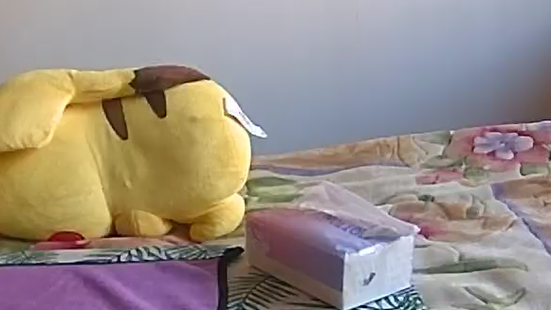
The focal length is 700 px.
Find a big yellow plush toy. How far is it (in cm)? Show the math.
Pixel: (148, 151)
Edges: (66, 70), (74, 232)
Size in pixels = √((74 − 66)² + (232 − 70)²) = 162 px
Actual size ≈ 21.5 cm
Depth = focal length × actual size ÷ size in pixels = 700 × 21.5 ÷ 162 = 92.9 cm
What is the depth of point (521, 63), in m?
1.781
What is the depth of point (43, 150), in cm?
88.0
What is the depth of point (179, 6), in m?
1.864
